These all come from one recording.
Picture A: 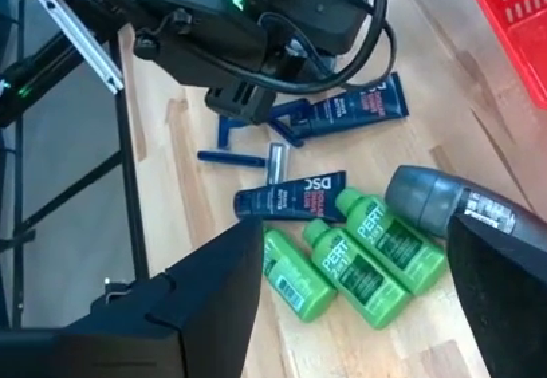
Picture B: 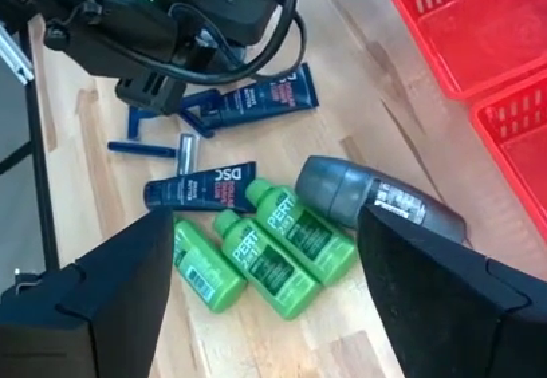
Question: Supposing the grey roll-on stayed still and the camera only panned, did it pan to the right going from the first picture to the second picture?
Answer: yes

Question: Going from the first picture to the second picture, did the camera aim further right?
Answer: yes

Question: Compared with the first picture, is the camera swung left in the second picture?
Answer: no

